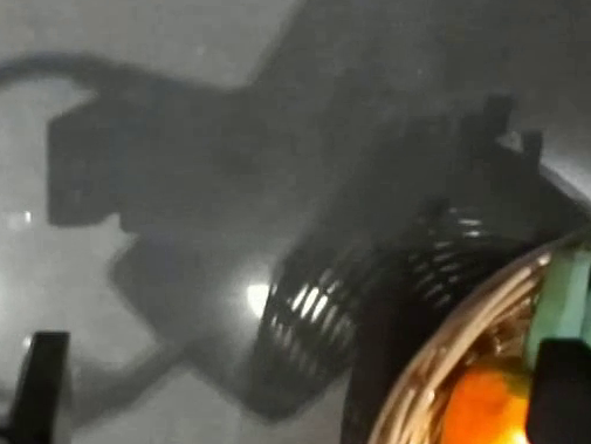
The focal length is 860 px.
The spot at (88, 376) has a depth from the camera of 24.7 cm.
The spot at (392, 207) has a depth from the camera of 26.4 cm.
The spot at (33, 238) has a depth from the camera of 23.5 cm.
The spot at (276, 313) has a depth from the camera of 26.0 cm.
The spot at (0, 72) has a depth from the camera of 22.4 cm.
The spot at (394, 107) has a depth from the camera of 25.8 cm.
